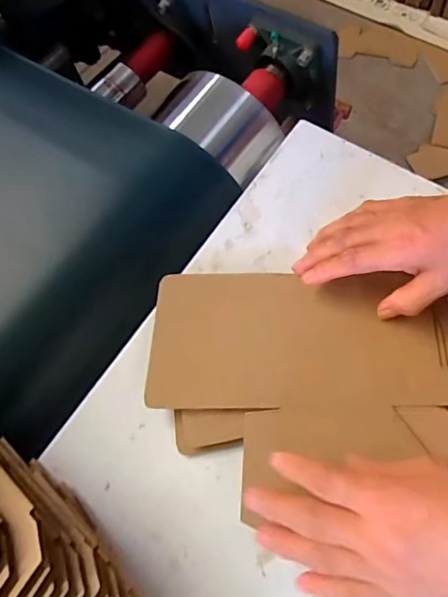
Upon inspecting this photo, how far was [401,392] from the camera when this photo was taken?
1.232 ft

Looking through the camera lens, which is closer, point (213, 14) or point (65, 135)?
point (65, 135)

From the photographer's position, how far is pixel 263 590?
36.2 cm

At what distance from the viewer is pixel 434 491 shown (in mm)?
269

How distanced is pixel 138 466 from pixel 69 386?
105 millimetres

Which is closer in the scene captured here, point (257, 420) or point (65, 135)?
point (257, 420)

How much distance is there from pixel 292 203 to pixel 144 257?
0.157m

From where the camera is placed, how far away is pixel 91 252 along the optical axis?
19.41 inches

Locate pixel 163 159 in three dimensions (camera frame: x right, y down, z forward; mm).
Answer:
(-60, -144, 491)

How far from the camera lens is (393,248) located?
35.3 cm

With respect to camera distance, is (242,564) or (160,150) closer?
(242,564)

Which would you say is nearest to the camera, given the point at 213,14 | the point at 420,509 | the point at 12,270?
the point at 420,509

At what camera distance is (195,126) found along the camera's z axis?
52.0 centimetres

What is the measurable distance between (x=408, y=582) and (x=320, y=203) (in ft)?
1.010

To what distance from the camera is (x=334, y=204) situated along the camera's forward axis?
453 millimetres

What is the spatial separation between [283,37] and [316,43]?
0.043 m

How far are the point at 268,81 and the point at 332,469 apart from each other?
19.01 inches

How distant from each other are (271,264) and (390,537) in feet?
0.786

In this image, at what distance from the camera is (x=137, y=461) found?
0.409 metres

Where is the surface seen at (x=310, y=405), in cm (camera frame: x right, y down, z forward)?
(6.9, 8.0, 38.2)

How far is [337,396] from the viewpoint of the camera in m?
0.383

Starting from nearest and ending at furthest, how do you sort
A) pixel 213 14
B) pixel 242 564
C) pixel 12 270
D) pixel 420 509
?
pixel 420 509 < pixel 242 564 < pixel 12 270 < pixel 213 14

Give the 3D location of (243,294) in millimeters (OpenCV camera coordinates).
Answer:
(19, -6, 426)
